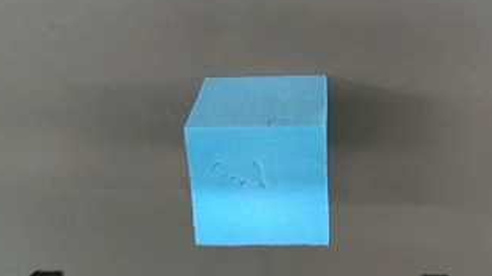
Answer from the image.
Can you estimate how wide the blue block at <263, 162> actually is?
Measured across, the blue block at <263, 162> comes to 5.7cm.
